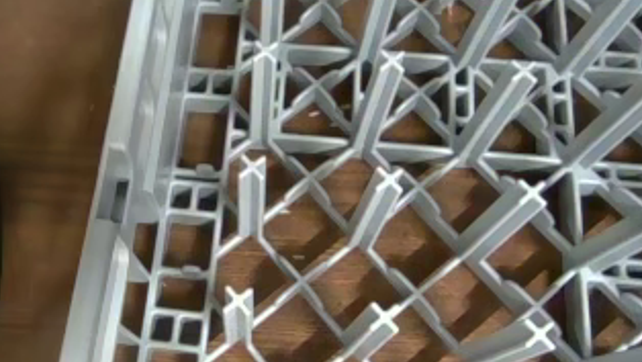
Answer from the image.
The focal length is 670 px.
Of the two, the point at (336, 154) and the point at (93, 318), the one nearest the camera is the point at (93, 318).
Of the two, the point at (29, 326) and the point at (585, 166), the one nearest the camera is the point at (29, 326).
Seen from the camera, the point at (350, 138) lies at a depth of 36.2 cm.
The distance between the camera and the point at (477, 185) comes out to 37.0 cm.
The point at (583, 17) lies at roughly 41.1 cm from the camera.
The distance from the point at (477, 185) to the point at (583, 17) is 12.3 cm.
